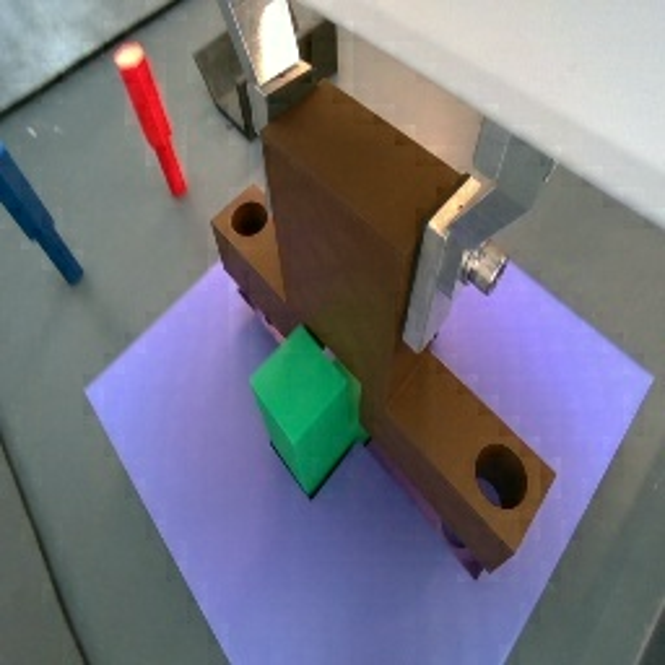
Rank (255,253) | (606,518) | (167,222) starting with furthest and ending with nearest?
1. (167,222)
2. (606,518)
3. (255,253)

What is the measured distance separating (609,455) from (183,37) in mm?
529

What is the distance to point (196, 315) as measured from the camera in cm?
25.6

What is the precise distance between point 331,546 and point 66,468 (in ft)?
0.659

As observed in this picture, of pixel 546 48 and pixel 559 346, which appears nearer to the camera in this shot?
pixel 546 48

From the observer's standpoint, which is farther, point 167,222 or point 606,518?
point 167,222

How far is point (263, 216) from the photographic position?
9.31 inches

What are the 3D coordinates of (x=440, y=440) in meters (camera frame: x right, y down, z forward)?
(0.048, 0.033, 0.169)

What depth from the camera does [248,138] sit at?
15.82 inches

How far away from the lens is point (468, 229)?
0.108 metres

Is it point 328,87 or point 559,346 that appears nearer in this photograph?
point 328,87

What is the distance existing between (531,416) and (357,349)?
4.40 inches

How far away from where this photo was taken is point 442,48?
0.069m

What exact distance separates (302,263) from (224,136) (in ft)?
0.946

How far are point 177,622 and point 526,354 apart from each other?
0.764 ft

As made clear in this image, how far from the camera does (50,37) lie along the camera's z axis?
459 mm

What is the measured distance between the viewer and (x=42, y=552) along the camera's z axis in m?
0.259

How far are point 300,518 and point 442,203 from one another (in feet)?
0.444

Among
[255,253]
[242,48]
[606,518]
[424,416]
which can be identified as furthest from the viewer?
[606,518]

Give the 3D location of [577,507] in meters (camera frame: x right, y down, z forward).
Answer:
(0.123, 0.063, 0.196)

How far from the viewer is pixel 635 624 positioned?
221 millimetres

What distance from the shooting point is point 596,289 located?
307 millimetres

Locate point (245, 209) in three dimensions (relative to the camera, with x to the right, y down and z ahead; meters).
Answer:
(-0.045, -0.054, 0.233)
